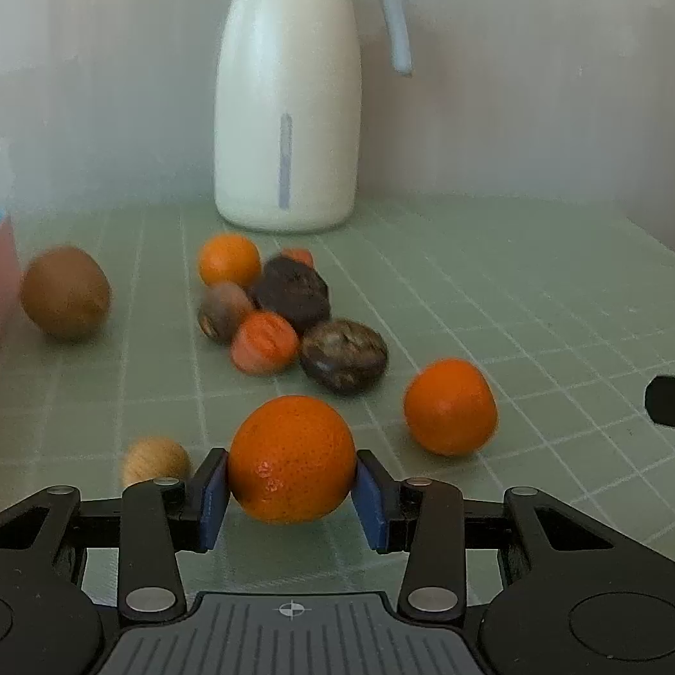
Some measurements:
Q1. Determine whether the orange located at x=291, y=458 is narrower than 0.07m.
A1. Yes

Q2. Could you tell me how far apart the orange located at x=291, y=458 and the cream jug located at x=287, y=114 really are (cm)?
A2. 30.0cm

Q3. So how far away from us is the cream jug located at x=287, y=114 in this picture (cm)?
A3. 34.1cm

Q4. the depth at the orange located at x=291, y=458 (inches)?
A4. 4.9in

